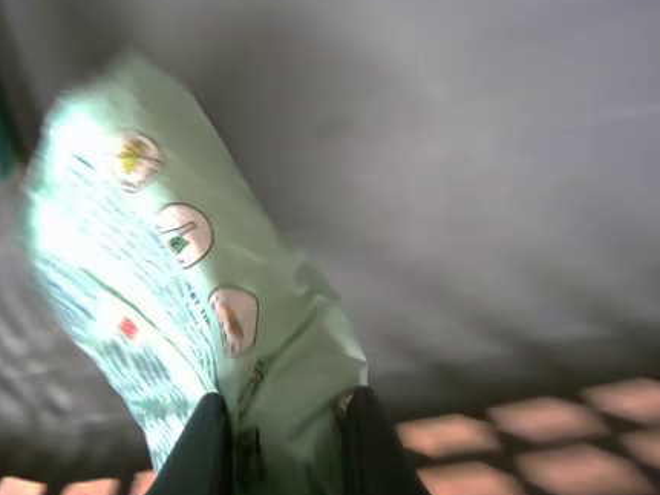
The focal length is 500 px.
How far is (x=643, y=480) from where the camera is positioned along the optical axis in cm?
16.8

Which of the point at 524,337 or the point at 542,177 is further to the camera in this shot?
the point at 524,337

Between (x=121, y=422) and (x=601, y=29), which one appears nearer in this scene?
(x=601, y=29)

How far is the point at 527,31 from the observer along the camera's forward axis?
0.172 m

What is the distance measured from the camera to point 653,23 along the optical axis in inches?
6.95

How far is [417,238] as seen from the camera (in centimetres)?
19.3

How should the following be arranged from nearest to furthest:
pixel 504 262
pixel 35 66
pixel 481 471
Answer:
pixel 35 66, pixel 481 471, pixel 504 262

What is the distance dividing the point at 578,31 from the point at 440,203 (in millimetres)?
71

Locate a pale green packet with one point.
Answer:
(178, 258)

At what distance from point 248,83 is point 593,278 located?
15.1cm

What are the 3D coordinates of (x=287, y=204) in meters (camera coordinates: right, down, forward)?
(-0.016, -0.016, 0.183)

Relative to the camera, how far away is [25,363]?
19.3cm

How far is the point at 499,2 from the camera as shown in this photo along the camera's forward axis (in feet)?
0.552

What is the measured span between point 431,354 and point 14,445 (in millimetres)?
181

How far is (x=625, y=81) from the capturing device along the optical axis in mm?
182

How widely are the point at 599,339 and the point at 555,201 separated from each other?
0.207 ft

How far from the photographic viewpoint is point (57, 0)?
15.1 cm

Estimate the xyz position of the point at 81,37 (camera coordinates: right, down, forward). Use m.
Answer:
(-0.083, -0.070, 0.156)
